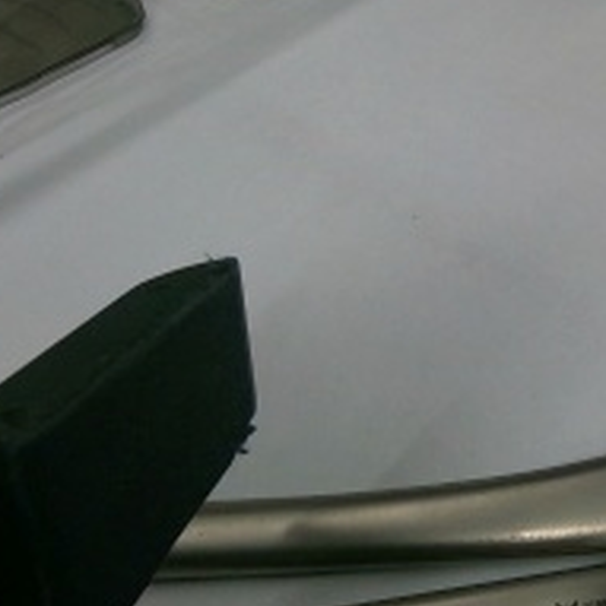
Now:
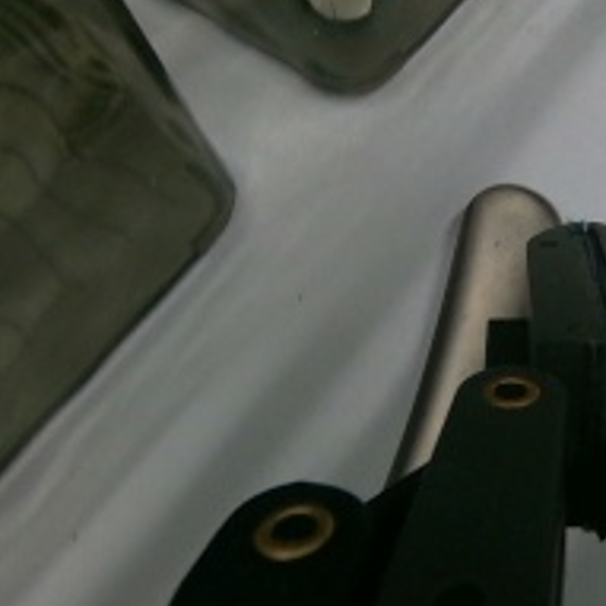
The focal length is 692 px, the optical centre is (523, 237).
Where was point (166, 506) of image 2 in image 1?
[63, 149]
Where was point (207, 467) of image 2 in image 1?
[93, 135]
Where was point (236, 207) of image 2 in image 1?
[143, 29]
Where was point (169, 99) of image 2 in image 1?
out of view
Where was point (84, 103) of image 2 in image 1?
out of view
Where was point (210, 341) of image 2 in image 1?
[111, 83]
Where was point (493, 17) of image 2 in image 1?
out of view
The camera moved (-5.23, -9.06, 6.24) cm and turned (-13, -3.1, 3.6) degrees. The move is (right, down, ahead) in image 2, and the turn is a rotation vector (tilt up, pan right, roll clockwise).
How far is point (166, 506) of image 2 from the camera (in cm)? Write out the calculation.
Same point in image 1: (63, 149)
Lens distortion: small
Without the rotation = (63, 149) rotated by (13, 3.1, -3.6) degrees = (84, 17)
Disparity in y = 17 − 506 = -489 px
Pixels from centre = 17 − 237 = -220 px
Depth = (focal length × move down − pixels from centre × move ahead) ÷ disparity = (692 × (-9.06) − (-220) × 6.24) ÷ (-489) = (-6269.52 − (-1372.8)) ÷ (-489) = -4896.72 ÷ (-489) = 10.0 cm
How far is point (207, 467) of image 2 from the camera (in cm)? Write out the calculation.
Same point in image 1: (93, 135)
Lens distortion: small
Without the rotation = (93, 135) rotated by (13, 3.1, -3.6) degrees = (110, 0)
Disparity in y = 0 − 467 = -467 px
Pixels from centre = 0 − 237 = -237 px
Depth = (focal length × move down − pixels from centre × move ahead) ÷ disparity = (692 × (-9.06) − (-237) × 6.24) ÷ (-467) = (-6269.52 − (-1478.88)) ÷ (-467) = -4790.64 ÷ (-467) = 10.3 cm
